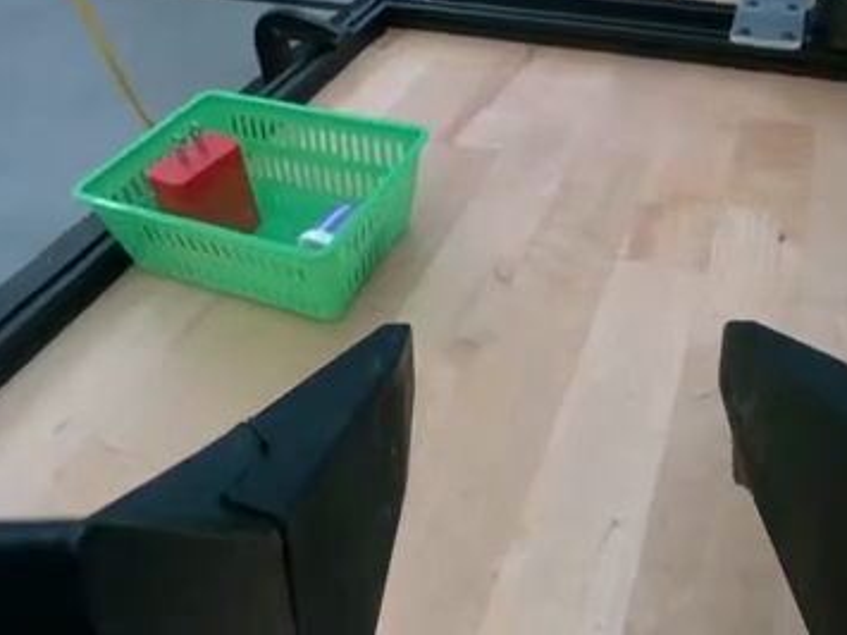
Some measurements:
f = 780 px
How far does the TCP still need to travel forward to reach the level of the green basket @ (261, 194)?

0.352 metres

How much do the fingers need to go left or right to get in line with the green basket @ (261, 194)?

Left by 0.154 metres

